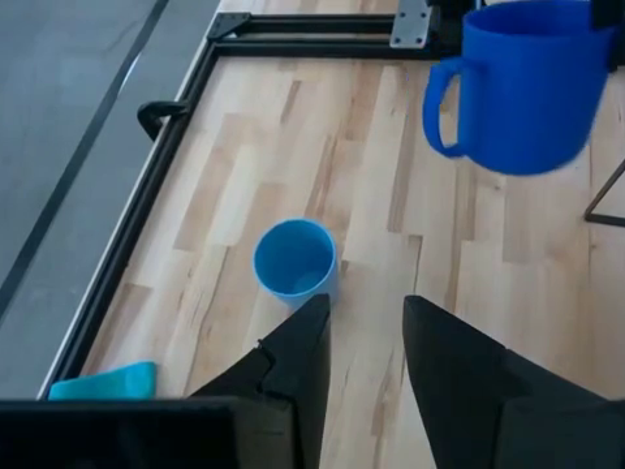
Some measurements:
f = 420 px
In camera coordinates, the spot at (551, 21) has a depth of 25 centimeters.
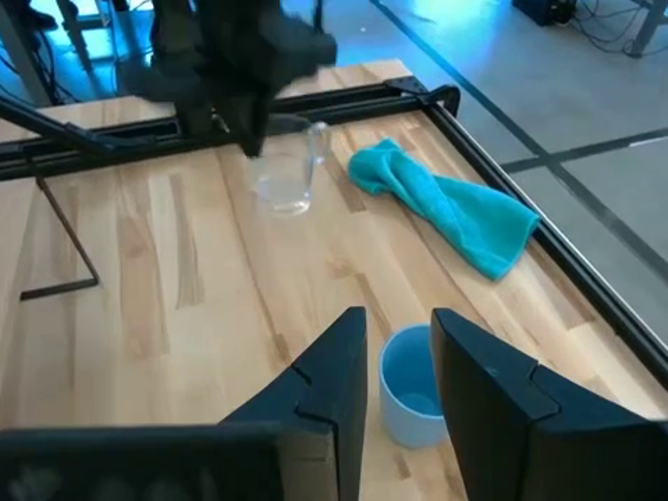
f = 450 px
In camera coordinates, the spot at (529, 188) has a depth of 190 centimeters.
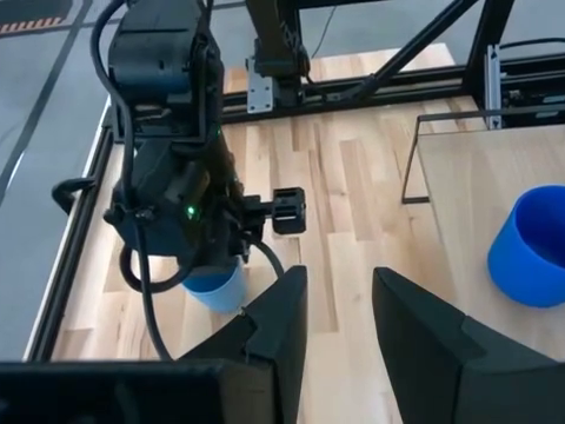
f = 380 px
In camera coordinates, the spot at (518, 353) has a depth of 6 centimeters.
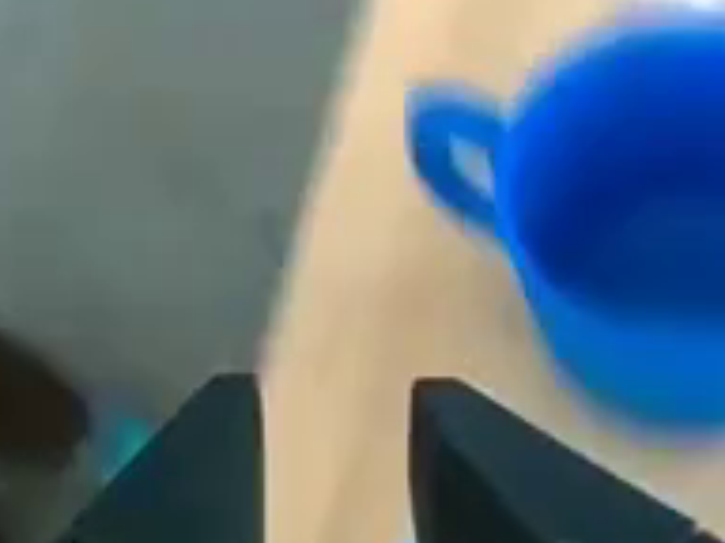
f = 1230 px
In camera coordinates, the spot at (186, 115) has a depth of 163 centimeters.
